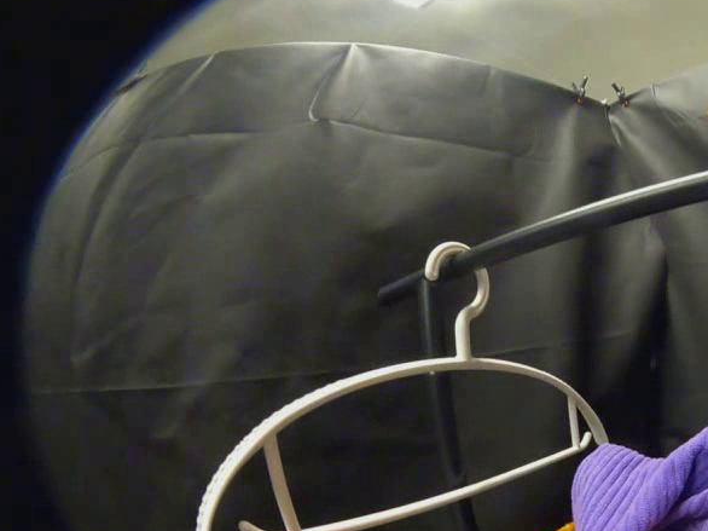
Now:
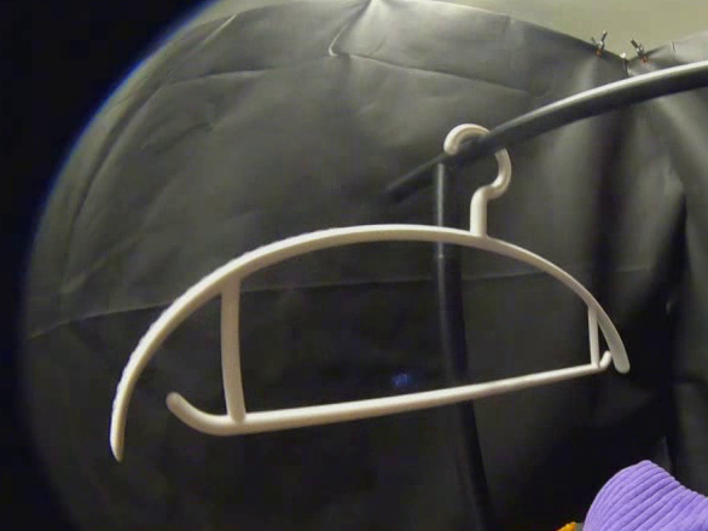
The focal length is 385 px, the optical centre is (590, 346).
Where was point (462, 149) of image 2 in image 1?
[443, 268]
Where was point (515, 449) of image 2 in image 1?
[509, 513]
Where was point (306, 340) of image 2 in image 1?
[313, 423]
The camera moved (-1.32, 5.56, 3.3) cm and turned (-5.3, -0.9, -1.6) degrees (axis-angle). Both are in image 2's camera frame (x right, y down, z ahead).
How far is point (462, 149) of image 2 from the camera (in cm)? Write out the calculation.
In image 1: (443, 268)
Lens distortion: too large to triangulate
Depth: about 19.6 cm
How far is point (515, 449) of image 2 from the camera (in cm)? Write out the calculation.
In image 1: (509, 513)
Lens distortion: too large to triangulate
Depth: about 39.6 cm
